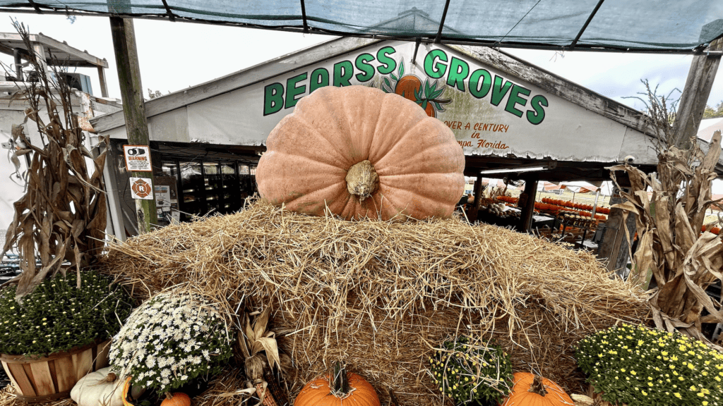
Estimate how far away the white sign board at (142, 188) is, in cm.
261.5
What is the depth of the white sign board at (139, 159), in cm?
252.9
